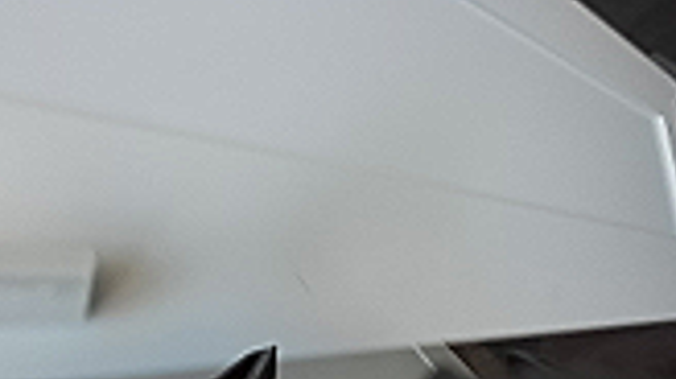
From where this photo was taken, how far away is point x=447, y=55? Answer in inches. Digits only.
17.6
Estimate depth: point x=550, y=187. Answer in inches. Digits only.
19.4
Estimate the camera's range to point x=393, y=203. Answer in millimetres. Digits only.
344
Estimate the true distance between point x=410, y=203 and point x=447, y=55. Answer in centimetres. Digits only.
21.1
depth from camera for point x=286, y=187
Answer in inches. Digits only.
11.4
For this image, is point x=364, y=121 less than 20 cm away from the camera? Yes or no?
No.
